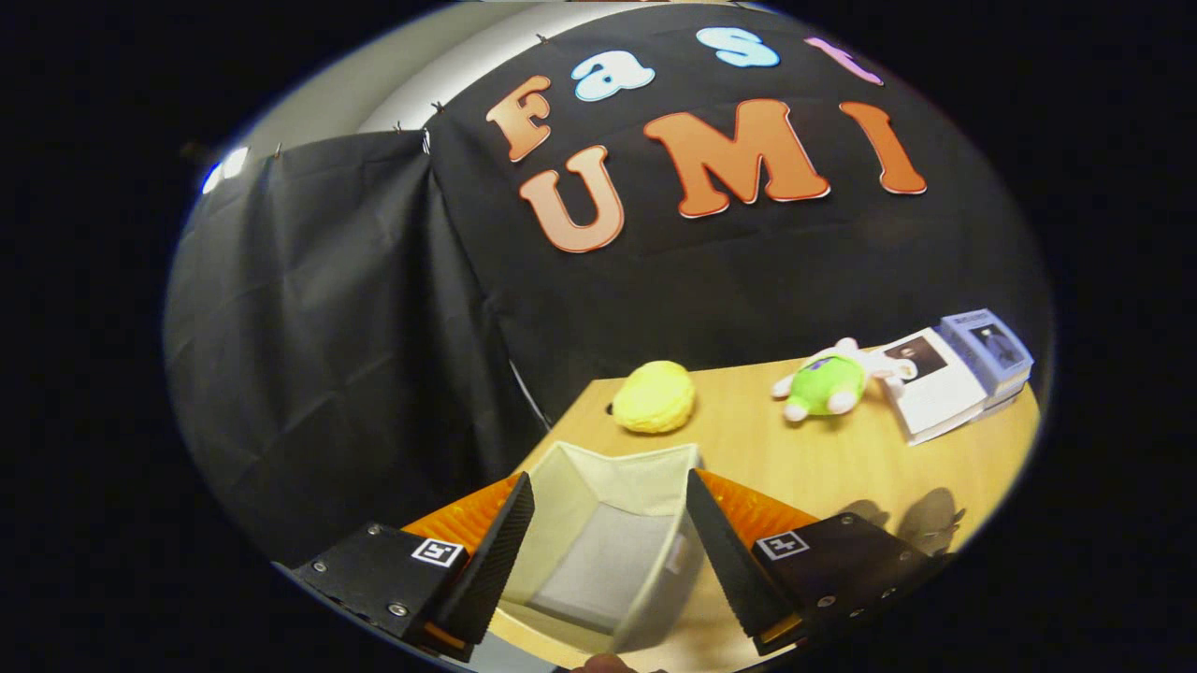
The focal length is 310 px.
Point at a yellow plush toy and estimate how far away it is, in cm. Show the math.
Pixel: (655, 396)
Opposite edges: (612, 398), (696, 398)
Apparent size = 696 - 612 = 84 px
Actual size ≈ 15.1 cm
Depth = focal length · actual size / apparent size = 310 · 15.1 / 84 = 55.7 cm
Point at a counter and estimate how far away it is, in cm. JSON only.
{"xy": [823, 467], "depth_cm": 31.8}
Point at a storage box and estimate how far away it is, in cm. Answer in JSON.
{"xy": [608, 551], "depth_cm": 31.9}
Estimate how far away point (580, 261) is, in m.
0.819
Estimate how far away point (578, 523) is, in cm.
36.3
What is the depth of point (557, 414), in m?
1.149
